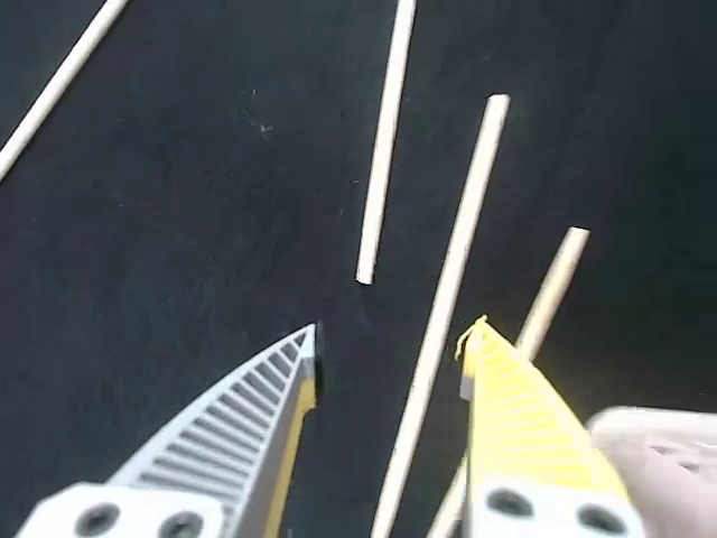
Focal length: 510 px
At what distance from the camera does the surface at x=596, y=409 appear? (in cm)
21.3 cm

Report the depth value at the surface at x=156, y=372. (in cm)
21.9 cm

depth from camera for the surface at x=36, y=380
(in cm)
22.0 cm

